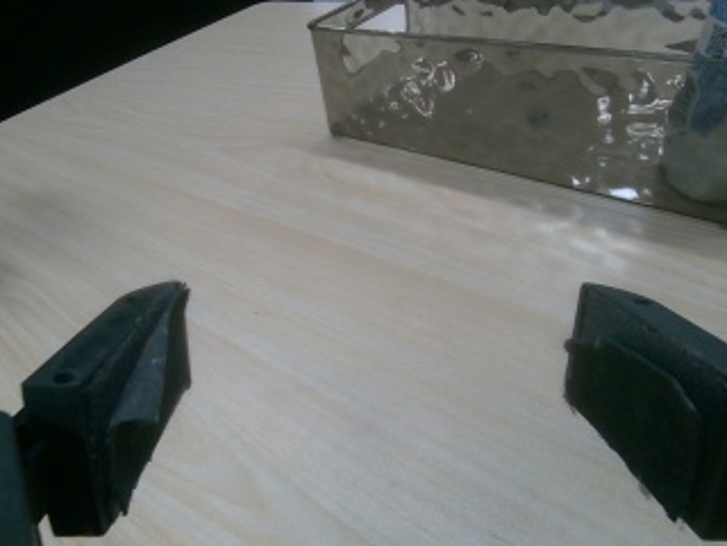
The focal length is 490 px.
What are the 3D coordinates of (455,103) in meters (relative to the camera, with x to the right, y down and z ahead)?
(0.051, -0.095, 0.282)

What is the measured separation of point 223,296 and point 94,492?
19.0cm

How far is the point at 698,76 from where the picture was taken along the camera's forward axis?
0.21m

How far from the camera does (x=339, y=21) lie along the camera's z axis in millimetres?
332

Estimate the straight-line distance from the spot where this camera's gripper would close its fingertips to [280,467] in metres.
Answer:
0.10

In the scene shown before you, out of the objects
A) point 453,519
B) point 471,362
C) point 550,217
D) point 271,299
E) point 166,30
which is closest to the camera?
point 453,519

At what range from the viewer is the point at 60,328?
245 millimetres

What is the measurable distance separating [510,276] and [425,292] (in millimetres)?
40

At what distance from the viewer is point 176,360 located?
9.1cm

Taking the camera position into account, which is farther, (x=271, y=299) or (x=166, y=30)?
(x=166, y=30)

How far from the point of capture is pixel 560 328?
0.21 meters

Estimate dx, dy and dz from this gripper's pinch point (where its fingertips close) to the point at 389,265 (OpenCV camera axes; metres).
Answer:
(0.012, -0.013, 0.140)

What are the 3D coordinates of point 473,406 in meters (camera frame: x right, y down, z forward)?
(0.042, 0.050, 0.190)

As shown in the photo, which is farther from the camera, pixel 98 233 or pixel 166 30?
pixel 166 30

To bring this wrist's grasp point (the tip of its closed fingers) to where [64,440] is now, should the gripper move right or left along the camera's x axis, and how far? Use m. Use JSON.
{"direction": "left", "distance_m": 0.040}

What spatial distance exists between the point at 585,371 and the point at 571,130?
0.19 m

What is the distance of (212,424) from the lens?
19.5 cm

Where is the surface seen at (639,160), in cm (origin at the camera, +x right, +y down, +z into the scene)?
(13.1, -5.4, 24.3)

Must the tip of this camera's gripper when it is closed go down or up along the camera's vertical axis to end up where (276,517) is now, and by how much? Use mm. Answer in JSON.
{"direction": "down", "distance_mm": 75}

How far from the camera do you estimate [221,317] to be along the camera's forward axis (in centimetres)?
23.9

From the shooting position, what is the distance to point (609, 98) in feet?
0.76

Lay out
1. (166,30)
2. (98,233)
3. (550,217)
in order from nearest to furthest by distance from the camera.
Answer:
(550,217) → (98,233) → (166,30)

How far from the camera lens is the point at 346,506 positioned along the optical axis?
0.17 metres

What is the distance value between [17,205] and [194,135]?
14.2 cm

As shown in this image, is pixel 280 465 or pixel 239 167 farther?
pixel 239 167

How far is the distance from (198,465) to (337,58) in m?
0.25
